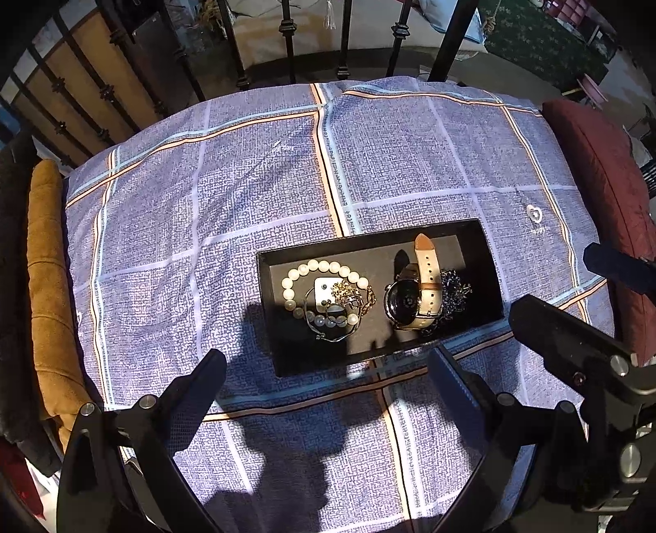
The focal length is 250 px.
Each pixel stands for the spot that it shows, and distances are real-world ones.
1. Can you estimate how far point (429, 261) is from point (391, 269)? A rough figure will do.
Around 56 millimeters.
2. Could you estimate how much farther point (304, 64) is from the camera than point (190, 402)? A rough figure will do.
Just about 736 millimeters.
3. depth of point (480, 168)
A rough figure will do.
Its depth is about 255 millimeters.
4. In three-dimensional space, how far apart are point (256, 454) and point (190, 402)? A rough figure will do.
About 157 millimeters.
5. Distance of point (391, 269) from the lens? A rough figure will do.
The depth is 229 millimeters.
